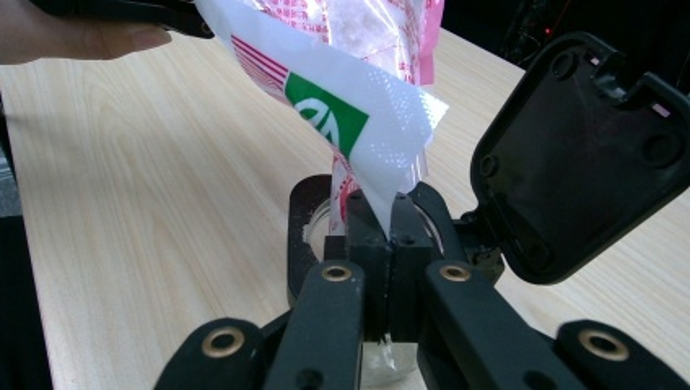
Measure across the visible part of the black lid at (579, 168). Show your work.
True span ≈ 7.3 cm
Edge pixels: (512, 268), (645, 73)
Span in pixels = √((645 - 512)² + (268 - 73)²) = 236 px
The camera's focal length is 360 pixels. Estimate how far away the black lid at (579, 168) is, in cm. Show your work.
Distance = focal length × true span / span in pixels = 360 × 7.3 / 236 = 11.1 cm
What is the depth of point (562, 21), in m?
1.694
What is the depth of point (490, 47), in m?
1.501
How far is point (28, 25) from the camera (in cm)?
15.6
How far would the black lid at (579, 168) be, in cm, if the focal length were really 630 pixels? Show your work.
Distance = focal length × true span / span in pixels = 630 × 7.3 / 236 = 19.5 cm
